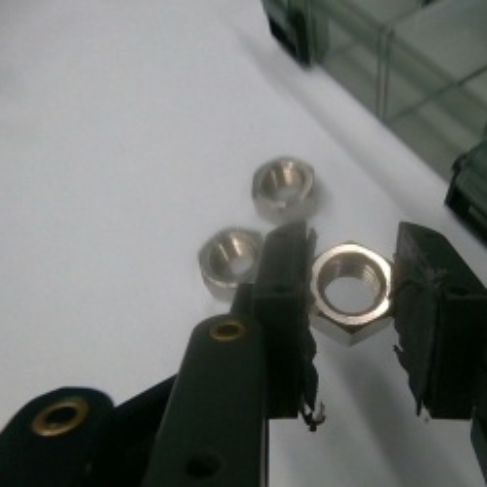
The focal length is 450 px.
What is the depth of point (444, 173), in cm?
15.6
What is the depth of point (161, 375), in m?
0.131
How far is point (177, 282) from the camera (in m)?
0.147
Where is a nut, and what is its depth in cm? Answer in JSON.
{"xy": [282, 192], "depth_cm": 15.9}
